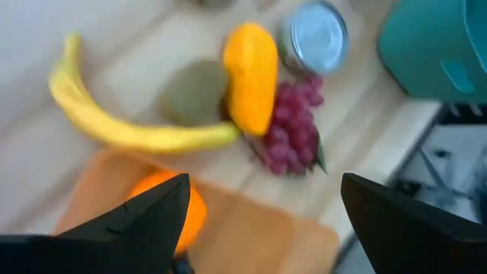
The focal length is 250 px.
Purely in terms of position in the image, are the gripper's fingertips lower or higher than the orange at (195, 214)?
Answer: Higher.
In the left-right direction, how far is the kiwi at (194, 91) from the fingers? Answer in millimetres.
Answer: 57mm to the left.
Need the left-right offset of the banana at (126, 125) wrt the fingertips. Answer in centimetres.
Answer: 11.1cm to the left.
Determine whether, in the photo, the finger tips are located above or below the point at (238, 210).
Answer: Above.
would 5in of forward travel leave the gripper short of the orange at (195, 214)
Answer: No.
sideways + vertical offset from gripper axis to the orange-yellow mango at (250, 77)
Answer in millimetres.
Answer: 6mm to the left; 31mm up.
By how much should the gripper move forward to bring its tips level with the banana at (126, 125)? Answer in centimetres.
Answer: 10.2cm.
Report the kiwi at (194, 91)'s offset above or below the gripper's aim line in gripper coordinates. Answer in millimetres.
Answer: 20mm up.
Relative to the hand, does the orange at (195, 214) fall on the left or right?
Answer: Left.
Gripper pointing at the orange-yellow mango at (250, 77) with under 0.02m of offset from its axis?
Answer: No.
